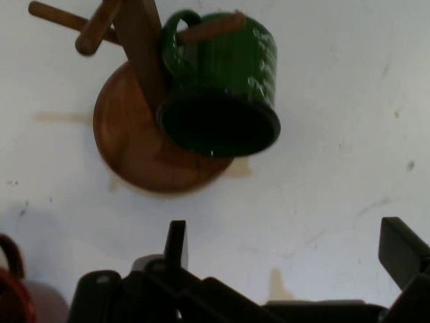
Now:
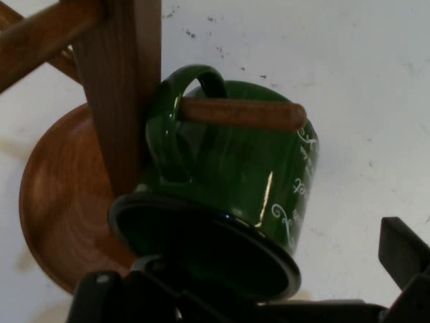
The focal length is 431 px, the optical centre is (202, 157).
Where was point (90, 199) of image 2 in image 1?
[141, 132]
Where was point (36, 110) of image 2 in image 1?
[84, 88]
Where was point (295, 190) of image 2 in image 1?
[262, 68]
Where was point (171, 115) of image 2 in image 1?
[174, 44]
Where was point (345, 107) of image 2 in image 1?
[303, 14]
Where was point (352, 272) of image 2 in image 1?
[334, 128]
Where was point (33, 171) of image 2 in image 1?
[99, 125]
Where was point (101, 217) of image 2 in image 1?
[152, 141]
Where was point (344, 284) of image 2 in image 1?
[330, 137]
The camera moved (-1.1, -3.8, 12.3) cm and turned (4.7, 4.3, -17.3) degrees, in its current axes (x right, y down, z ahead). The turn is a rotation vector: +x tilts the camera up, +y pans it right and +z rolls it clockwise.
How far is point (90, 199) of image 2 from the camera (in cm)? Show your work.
Match in image 1: (141, 132)
Lens distortion: small
With the camera's turn undone = (141, 132) rotated by (-4.7, -4.3, 17.3) degrees = (113, 145)
Disparity in y = 145 - 199 = -54 px
Pixels from centre = 145 - 157 = -12 px
Depth = (focal length * move down - pixels from centre * move ahead) / disparity = (431 * (-3.8) - (-12) * 12.3) / (-54) = (-1637.8 - (-147.6)) / (-54) = -1490.2 / (-54) = 27.6 cm
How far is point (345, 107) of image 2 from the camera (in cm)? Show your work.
Match in image 1: (303, 14)
Lens distortion: small
With the camera's turn undone = (303, 14) rotated by (-4.7, -4.3, 17.3) degrees = (299, 84)
Disparity in x = 299 - 345 = -46 px
Pixels from centre = 299 - 202 = 97 px
Depth = (focal length * move right - pixels from centre * move ahead) / disparity = (431 * (-1.1) - 97 * 12.3) / (-46) = (-474.1 - 1193.1) / (-46) = -1667.2 / (-46) = 36.2 cm
